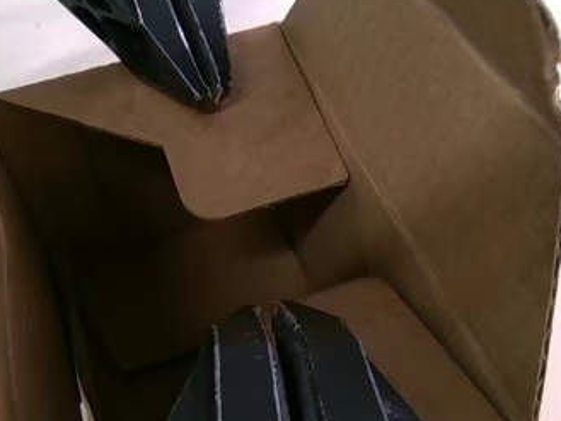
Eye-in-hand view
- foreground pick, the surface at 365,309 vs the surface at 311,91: the surface at 365,309
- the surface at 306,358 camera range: 73 millimetres
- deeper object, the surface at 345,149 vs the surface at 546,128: the surface at 345,149
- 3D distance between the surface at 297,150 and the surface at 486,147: 50 millimetres
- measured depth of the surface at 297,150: 130 millimetres
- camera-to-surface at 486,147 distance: 85 millimetres
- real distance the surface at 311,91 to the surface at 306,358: 75 millimetres
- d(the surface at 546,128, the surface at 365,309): 46 millimetres
